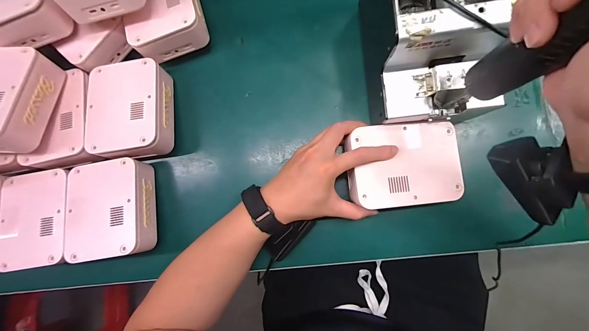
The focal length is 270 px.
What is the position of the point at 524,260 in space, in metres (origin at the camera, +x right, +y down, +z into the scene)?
(0.900, 0.374, 1.042)

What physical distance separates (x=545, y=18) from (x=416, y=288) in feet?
1.396

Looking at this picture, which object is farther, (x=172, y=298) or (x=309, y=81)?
(x=309, y=81)

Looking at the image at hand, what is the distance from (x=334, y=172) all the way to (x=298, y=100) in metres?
0.166

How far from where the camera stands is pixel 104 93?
37.0 centimetres

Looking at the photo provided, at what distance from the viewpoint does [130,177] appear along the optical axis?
34.8cm

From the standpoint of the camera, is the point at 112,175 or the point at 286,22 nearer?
the point at 112,175

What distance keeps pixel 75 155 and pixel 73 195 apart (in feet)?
0.180

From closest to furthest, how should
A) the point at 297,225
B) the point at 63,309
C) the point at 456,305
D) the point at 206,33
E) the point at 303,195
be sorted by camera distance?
1. the point at 303,195
2. the point at 297,225
3. the point at 206,33
4. the point at 456,305
5. the point at 63,309

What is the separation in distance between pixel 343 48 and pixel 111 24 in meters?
0.315

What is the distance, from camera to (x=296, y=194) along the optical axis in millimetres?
308

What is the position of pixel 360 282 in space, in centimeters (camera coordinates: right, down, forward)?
(10.7, 19.1, 43.3)

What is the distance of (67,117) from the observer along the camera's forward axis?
362mm

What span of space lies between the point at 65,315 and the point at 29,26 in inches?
49.35

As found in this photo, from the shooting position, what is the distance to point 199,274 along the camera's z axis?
0.311 m

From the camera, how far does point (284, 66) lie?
1.331 feet

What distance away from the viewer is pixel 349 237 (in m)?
0.388

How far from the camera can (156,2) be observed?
358mm

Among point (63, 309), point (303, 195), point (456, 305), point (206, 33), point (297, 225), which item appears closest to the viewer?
point (303, 195)

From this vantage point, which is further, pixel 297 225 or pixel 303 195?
pixel 297 225

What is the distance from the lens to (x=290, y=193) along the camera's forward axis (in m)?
0.311

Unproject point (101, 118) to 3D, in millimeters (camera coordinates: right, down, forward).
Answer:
(-257, -62, 353)

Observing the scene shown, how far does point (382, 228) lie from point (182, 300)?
0.907ft
